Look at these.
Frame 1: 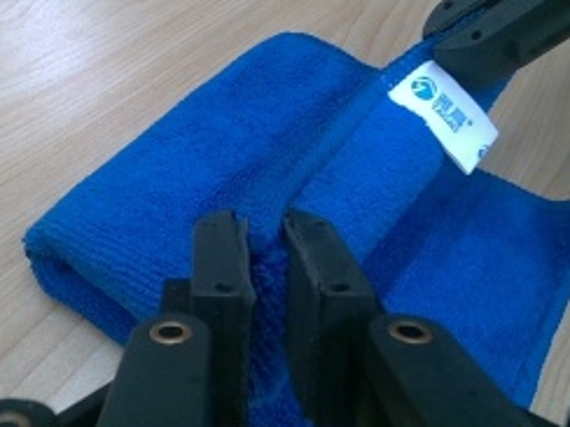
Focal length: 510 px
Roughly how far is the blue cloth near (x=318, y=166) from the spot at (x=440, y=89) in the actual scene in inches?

2.8 in

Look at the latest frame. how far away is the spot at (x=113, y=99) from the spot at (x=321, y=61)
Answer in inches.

3.7 in

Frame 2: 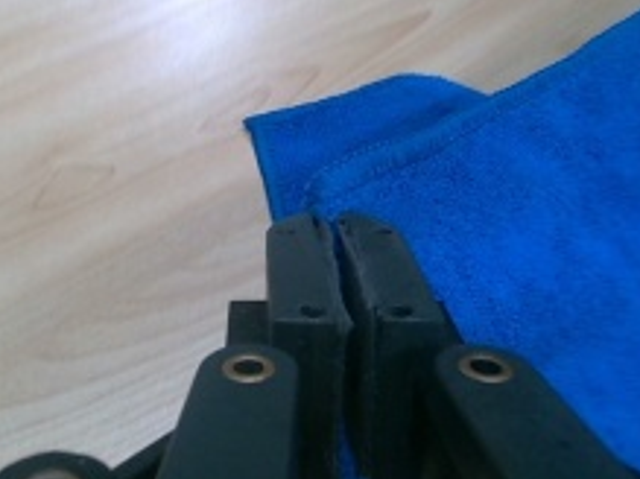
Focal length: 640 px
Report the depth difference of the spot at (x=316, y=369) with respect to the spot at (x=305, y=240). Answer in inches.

-0.8 in

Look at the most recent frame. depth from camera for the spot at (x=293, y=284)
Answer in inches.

3.4 in

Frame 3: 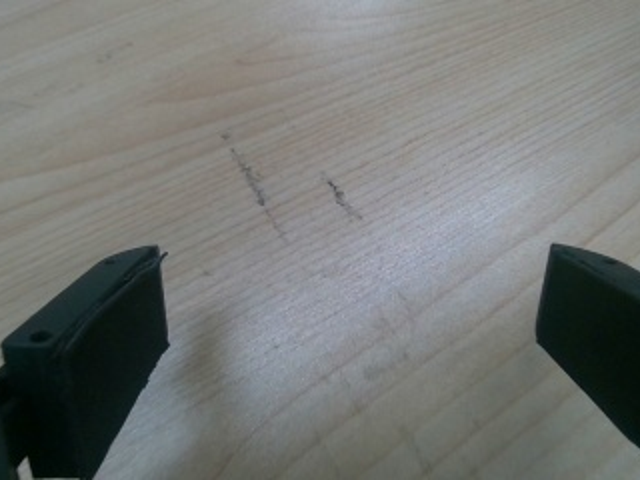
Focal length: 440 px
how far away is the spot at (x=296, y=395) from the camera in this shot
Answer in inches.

4.3 in

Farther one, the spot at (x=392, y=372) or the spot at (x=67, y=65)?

The spot at (x=67, y=65)

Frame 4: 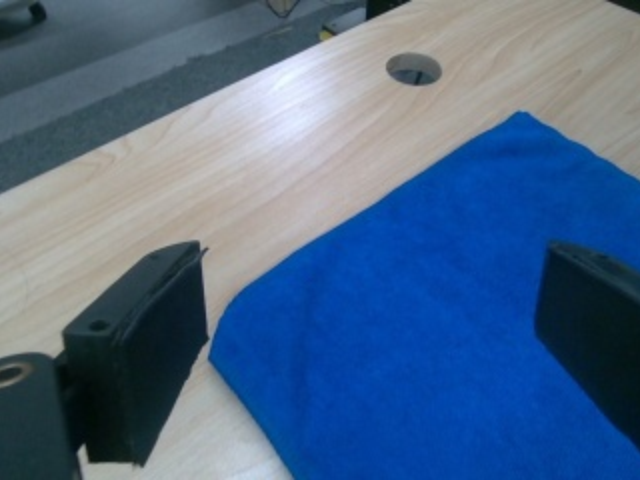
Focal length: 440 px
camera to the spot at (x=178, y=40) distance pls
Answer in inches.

56.7 in

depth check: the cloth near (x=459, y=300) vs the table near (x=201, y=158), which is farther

The table

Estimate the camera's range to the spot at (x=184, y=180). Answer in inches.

12.1 in

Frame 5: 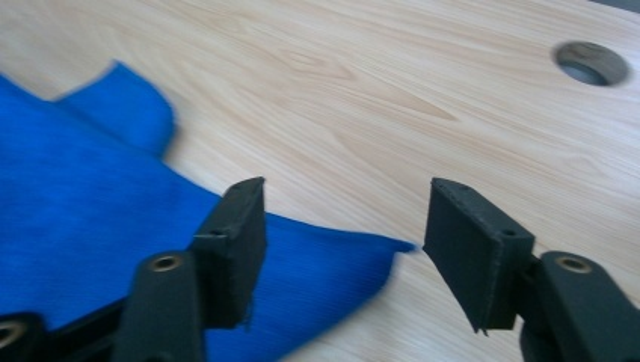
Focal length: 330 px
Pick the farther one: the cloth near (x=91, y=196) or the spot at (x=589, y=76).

The spot at (x=589, y=76)

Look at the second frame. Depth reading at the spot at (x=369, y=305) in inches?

3.2 in

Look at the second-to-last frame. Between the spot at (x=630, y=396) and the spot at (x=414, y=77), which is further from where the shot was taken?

The spot at (x=414, y=77)

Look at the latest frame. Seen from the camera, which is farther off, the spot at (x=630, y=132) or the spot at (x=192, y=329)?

The spot at (x=630, y=132)

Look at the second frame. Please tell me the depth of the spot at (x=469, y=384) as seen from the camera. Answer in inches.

2.7 in

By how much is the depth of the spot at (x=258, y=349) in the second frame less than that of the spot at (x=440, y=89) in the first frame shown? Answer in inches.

3.6 in

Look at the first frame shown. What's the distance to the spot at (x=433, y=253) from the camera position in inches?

7.5 in

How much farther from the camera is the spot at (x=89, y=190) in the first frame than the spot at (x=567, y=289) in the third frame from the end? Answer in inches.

2.9 in

